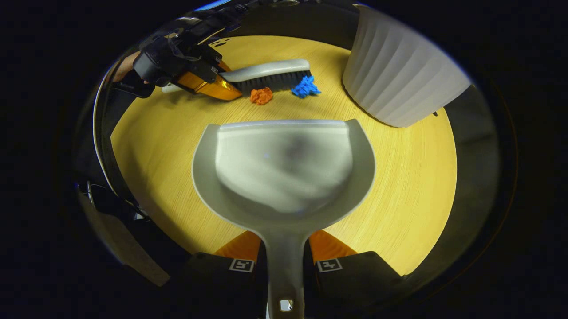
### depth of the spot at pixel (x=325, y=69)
255 millimetres

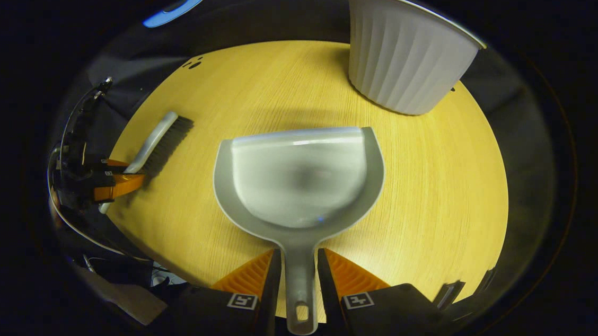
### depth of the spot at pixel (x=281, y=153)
224 millimetres

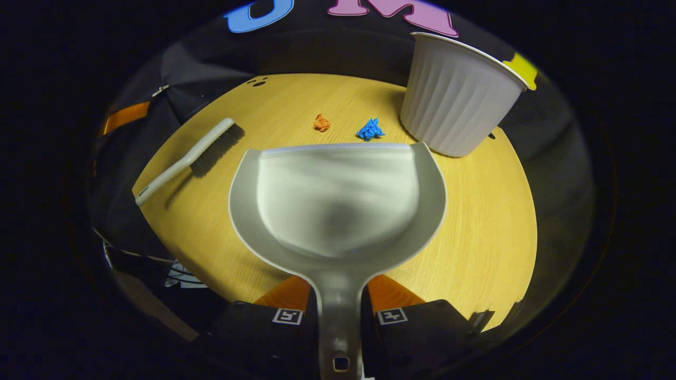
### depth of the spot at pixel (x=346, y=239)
156 millimetres

